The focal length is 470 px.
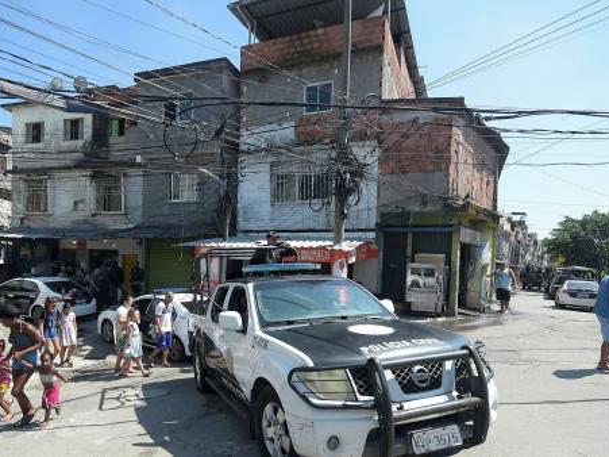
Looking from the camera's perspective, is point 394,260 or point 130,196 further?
point 130,196

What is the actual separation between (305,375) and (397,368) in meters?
0.72

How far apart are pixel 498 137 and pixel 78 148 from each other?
1852 cm

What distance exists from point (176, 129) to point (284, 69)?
5.35 meters

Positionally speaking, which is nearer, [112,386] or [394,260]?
[112,386]

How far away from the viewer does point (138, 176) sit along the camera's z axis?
20851 mm

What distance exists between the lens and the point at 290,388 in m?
3.74

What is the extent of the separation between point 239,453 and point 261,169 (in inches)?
556

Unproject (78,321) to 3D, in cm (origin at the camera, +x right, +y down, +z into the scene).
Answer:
(-711, 293, 1537)

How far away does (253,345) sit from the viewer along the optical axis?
468 centimetres

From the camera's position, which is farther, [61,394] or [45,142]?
[45,142]

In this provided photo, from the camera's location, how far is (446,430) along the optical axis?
3.62 metres

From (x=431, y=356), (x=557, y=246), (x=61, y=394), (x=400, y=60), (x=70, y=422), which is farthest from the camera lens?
(x=557, y=246)

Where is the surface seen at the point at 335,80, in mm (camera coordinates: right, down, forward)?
(1132, -5322, 16979)

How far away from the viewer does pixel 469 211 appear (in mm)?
15278

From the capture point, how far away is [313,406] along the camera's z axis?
355cm

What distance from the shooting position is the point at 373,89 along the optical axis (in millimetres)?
16192

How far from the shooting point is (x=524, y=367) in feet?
25.0

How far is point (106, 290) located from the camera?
650 inches

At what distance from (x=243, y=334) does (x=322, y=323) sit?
2.77 feet

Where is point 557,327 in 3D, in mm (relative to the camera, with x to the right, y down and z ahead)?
(6933, 2723, 12623)

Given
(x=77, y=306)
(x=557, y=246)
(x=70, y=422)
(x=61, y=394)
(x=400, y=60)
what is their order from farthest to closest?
(x=557, y=246), (x=400, y=60), (x=77, y=306), (x=61, y=394), (x=70, y=422)

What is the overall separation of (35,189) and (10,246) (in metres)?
2.95
